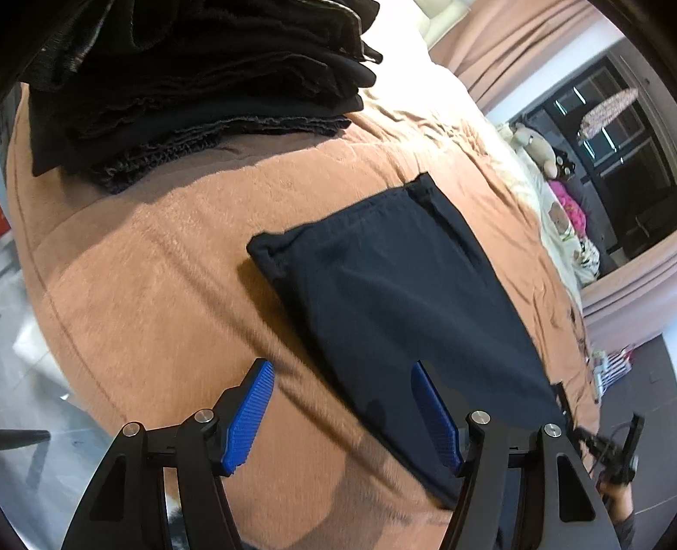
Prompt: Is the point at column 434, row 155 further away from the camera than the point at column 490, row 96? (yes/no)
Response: no

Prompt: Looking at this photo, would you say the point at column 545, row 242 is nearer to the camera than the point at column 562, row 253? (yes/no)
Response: yes

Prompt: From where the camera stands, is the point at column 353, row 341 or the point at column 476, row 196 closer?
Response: the point at column 353, row 341

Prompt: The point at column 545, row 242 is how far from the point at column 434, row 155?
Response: roughly 77.7 centimeters

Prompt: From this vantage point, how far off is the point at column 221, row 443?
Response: roughly 5.9 centimeters

